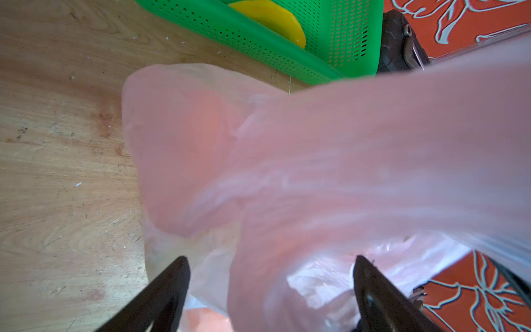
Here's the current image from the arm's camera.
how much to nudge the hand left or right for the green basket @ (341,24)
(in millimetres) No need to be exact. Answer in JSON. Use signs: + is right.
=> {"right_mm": 136}
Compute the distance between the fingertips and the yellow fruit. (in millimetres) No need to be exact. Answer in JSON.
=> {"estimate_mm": 298}
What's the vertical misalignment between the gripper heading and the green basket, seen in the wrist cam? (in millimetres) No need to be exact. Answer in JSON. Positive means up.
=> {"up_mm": 141}
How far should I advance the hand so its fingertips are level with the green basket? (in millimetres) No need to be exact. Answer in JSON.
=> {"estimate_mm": 344}
